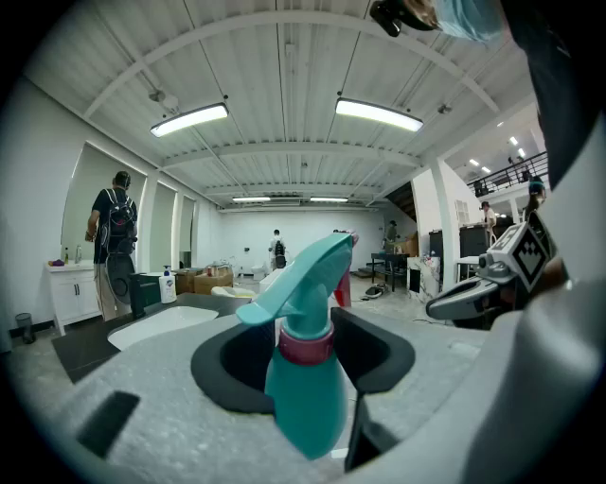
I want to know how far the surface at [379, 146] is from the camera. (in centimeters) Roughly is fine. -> 229 centimeters.
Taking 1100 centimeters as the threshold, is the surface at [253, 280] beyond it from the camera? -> No.
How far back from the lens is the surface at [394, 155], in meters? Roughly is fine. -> 2.39 meters.
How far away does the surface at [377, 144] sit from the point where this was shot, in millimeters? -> 2243 millimeters.
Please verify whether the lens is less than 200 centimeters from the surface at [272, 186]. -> No.
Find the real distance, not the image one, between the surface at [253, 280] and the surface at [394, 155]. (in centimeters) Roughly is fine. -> 509 centimeters.
